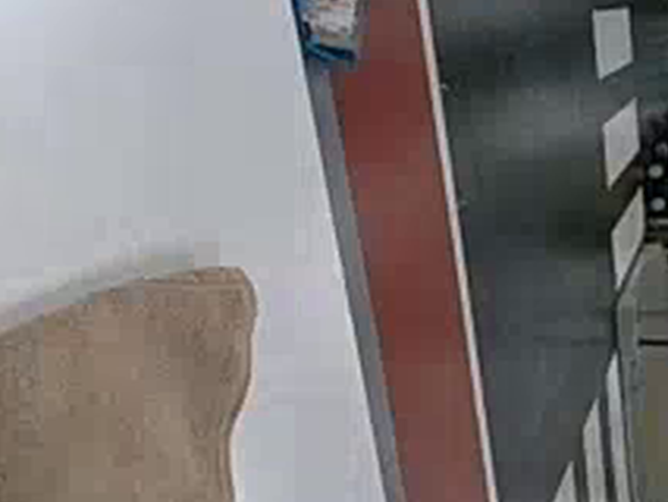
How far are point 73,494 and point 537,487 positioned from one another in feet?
14.02

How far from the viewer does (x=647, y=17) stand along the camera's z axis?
8.84 meters

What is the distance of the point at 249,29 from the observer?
492 mm

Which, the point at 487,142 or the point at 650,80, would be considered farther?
the point at 650,80

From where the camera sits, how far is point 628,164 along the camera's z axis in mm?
7380

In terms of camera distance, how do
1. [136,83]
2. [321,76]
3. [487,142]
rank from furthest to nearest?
[487,142] > [321,76] > [136,83]

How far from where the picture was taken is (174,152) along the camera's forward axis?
1.386ft

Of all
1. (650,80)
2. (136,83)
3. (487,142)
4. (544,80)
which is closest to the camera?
(136,83)

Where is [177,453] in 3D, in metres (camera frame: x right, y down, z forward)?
(-0.089, 0.115, 0.372)

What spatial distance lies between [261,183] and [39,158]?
18.8 cm

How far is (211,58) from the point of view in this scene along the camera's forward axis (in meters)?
0.46

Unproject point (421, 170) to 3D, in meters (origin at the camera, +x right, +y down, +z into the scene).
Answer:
(0.333, -0.317, 2.857)

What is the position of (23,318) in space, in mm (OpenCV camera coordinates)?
(-156, 34, 321)

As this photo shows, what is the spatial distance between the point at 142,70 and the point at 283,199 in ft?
0.51

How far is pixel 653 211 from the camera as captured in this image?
837.2 cm

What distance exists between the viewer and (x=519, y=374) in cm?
391.6

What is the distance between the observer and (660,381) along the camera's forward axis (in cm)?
815.6

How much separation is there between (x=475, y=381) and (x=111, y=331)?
311.1cm

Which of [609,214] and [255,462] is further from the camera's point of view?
[609,214]

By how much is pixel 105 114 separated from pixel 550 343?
4.48 meters

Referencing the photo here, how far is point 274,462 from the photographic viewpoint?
1.612 feet

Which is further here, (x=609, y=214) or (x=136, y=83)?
(x=609, y=214)

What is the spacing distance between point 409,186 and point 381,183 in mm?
252
